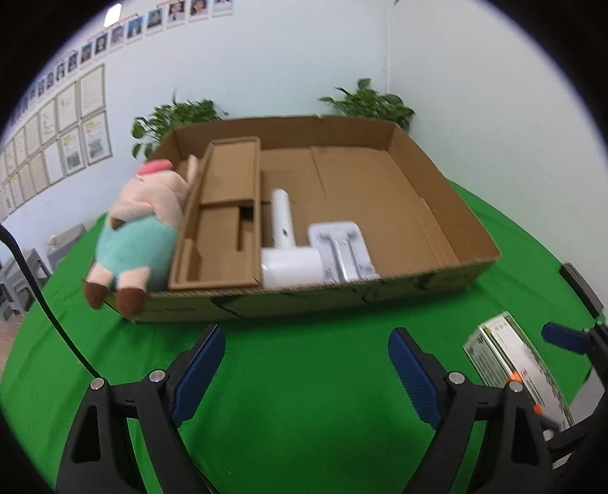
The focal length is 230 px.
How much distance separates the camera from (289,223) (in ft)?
0.846

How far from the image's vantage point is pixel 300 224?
11.95 inches

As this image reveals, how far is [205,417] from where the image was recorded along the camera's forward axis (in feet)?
0.472

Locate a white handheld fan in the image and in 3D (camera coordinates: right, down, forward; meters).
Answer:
(283, 224), at (-0.025, -0.041, 0.252)

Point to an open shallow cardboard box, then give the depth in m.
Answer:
(342, 296), 0.206 m

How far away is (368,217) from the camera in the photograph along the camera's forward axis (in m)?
0.319

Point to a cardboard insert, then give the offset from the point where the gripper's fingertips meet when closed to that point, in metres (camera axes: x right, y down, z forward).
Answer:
(224,212), offset (-0.097, -0.094, 0.132)

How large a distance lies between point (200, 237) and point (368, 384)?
226 millimetres

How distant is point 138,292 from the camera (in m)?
0.144

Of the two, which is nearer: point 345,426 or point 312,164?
point 345,426

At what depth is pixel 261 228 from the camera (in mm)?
293

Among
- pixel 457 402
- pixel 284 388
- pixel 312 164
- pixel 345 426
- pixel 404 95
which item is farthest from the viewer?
pixel 404 95

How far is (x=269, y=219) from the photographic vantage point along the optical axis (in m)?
0.305

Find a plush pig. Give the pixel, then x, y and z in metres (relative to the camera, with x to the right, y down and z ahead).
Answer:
(140, 227), at (-0.151, -0.031, 0.172)

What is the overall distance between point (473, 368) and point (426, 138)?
0.966 metres

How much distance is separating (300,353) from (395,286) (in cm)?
10.8

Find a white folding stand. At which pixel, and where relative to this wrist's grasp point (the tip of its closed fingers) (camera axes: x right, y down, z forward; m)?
[342,247], offset (0.040, -0.051, 0.128)

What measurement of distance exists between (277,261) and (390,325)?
13.2cm

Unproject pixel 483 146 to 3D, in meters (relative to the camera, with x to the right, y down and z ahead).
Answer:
(0.577, -0.375, 0.525)

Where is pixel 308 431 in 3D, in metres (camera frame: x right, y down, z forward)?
(0.002, 0.129, 0.144)

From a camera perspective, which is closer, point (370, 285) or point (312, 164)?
point (370, 285)

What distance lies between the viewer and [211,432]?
135mm
